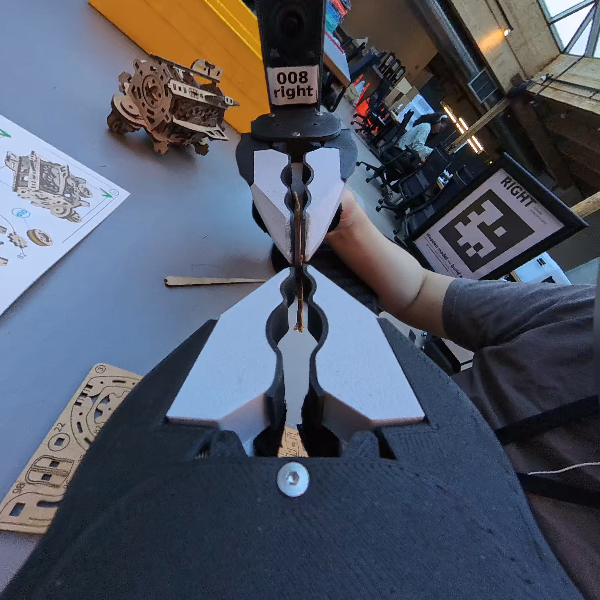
distance camera the assembled wooden model at (168, 111)
Give it in centimeters. No need to be exact.
The assembled wooden model at (168, 111) sits about 24 centimeters away.
Tell me how far into the scene the instruction sheet at (41, 194) sits, measured from the camera. Give it in centimeters. No need to be exact.
About 18 centimeters from the camera.
Need to know the nearer one: the yellow bin at (175, 18) or the grey table at (148, 249).
The grey table is closer.
Taking 50 centimeters as the threshold, is the loose wooden stick at (213, 281) beyond it from the camera? Answer yes or no.
No.
Looking at this photo, would you say the surface at (204, 23) is nearer to the camera than the surface at (162, 68)? Answer yes or no.
No.
Find which of the surface at (180, 310) and the surface at (569, 69) lies farther from the camera.
The surface at (569, 69) is further.
Could you check which is nearer to the camera, the surface at (532, 192) or the surface at (122, 7)?
Should be the surface at (122, 7).
